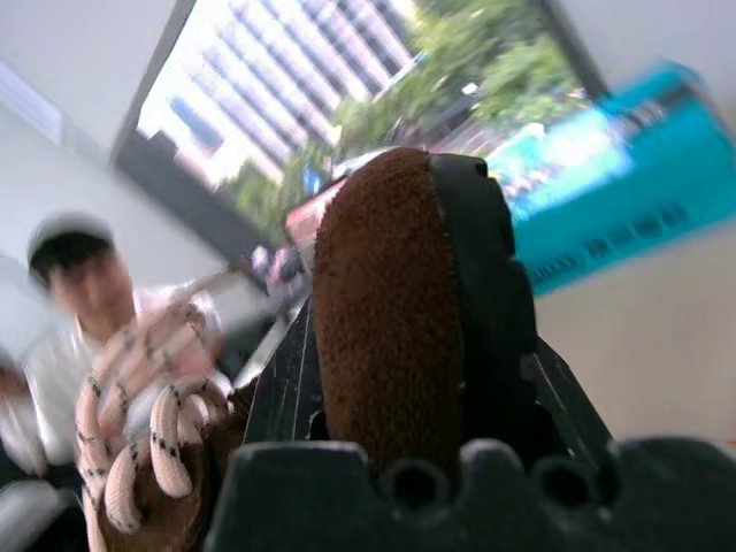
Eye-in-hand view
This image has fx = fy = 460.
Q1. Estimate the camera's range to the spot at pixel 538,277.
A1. 42.4 cm.

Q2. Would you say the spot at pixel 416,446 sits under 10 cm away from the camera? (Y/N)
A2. Y.

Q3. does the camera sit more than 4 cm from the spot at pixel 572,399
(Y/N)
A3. Y.

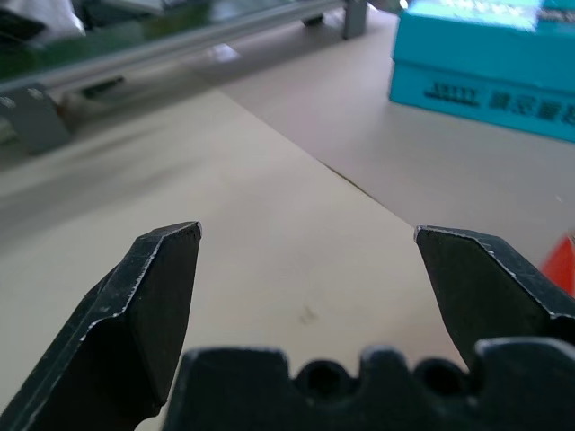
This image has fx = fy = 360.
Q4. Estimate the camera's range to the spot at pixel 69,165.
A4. 32.3 cm.

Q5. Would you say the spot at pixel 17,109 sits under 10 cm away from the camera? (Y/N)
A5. N.

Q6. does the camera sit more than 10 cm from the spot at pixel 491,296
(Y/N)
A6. N.

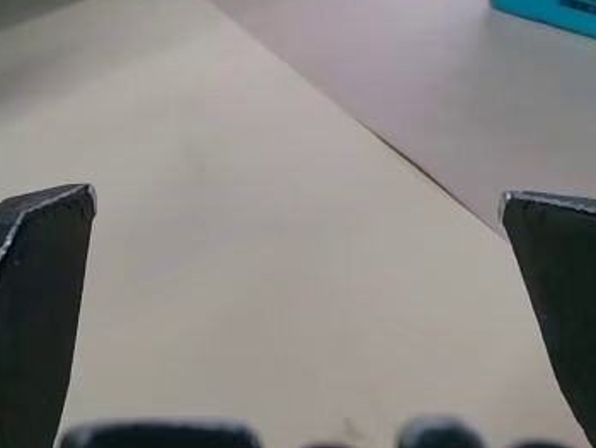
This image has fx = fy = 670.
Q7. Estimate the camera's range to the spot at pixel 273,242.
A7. 27.5 cm.

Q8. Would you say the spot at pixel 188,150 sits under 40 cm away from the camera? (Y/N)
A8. Y.

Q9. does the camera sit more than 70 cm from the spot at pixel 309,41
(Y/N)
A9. N.

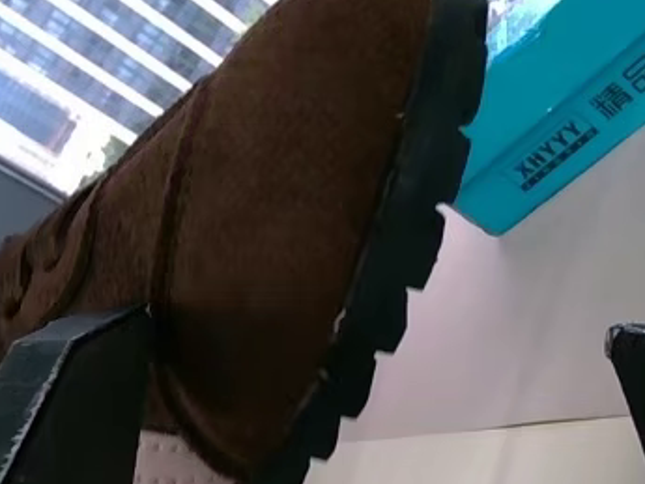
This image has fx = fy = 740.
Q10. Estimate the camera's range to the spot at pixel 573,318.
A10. 36.3 cm.

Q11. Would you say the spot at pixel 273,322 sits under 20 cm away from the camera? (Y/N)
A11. Y.

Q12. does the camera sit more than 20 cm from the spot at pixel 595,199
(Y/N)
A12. Y.

